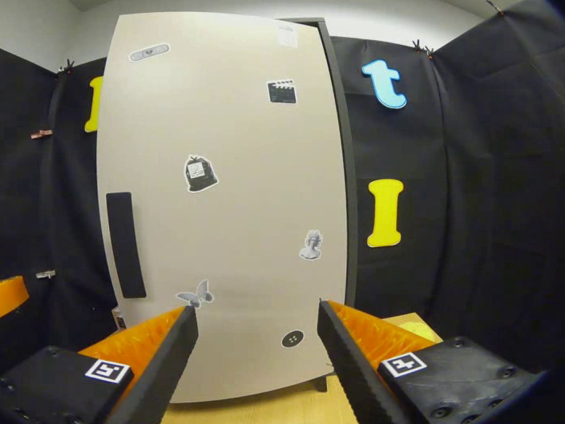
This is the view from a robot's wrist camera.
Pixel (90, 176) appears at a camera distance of 66 cm.
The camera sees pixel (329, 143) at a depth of 37 cm.
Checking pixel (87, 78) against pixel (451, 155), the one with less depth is pixel (87, 78).
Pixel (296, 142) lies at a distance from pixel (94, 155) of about 73 cm.
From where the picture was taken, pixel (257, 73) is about 31 cm away.
